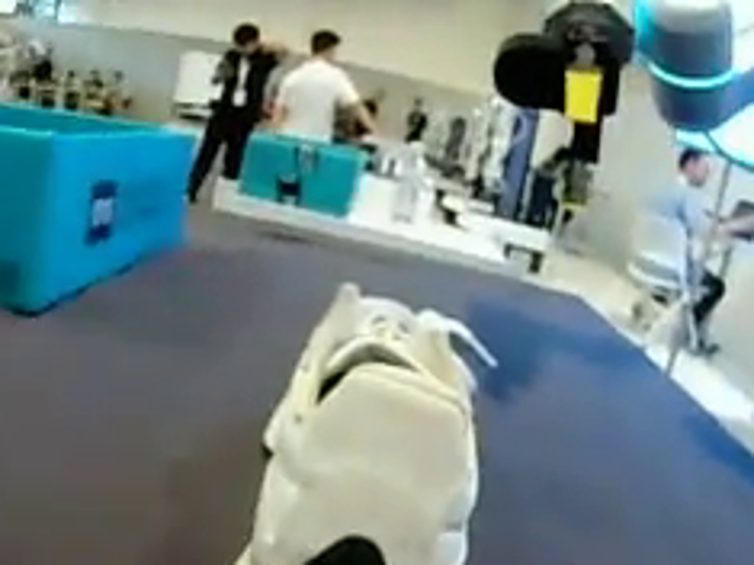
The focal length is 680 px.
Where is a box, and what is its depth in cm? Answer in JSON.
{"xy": [312, 174], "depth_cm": 166.5}
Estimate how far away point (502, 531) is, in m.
0.354
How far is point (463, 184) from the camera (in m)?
5.552
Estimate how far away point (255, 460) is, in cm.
37.0
